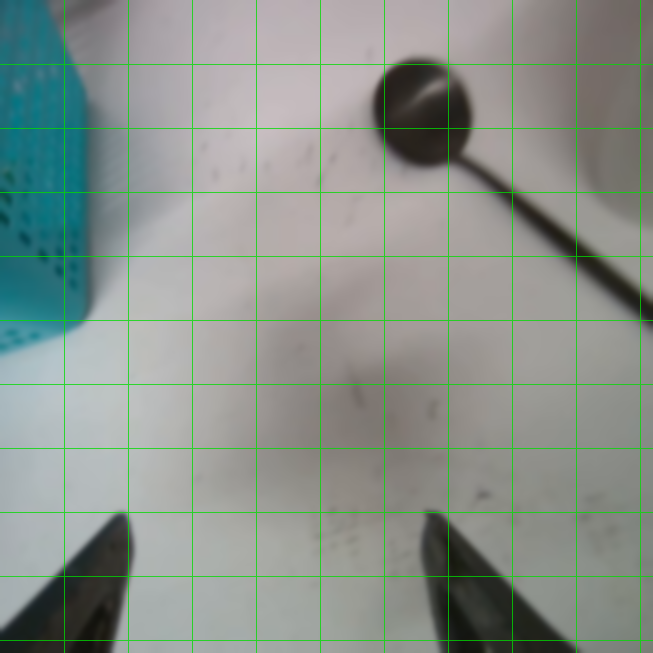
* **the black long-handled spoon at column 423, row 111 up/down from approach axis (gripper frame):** 9.5 centimetres up
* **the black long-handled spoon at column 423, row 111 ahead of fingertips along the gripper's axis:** 15.5 centimetres
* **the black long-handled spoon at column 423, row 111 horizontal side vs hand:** right
